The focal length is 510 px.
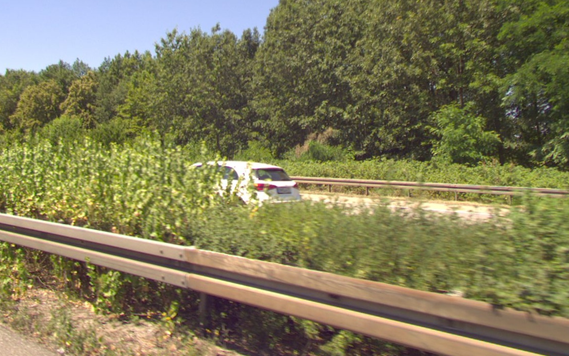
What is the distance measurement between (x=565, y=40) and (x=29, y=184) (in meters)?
28.0

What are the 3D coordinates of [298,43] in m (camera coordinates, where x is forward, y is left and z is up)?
(37.69, -1.02, 9.82)

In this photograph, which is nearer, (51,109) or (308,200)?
(308,200)

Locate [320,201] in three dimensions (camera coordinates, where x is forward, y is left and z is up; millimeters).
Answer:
(4434, -297, -191)

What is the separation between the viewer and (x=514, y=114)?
2852 cm

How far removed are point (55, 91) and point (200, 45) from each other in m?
41.0

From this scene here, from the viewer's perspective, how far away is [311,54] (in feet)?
125

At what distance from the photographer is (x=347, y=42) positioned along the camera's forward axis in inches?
1408

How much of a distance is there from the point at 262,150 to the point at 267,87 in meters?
7.08

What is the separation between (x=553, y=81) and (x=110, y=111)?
50.9 meters

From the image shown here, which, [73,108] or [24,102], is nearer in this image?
[73,108]

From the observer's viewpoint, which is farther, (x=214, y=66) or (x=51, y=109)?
(x=51, y=109)

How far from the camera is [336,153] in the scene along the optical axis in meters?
32.9

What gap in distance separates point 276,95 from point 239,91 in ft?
25.3

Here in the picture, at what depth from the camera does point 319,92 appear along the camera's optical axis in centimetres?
3672

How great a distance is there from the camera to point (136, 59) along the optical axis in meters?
65.4

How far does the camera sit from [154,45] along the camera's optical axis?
145 ft

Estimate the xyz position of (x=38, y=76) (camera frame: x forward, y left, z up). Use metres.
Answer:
(75.32, 38.53, 15.32)

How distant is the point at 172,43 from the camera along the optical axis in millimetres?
44187

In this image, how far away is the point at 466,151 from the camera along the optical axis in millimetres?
27712

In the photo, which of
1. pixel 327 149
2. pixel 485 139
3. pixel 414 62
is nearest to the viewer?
pixel 485 139

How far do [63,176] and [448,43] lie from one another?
2801cm

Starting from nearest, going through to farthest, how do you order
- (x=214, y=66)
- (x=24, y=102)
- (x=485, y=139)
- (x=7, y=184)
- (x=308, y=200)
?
(x=308, y=200), (x=7, y=184), (x=485, y=139), (x=214, y=66), (x=24, y=102)
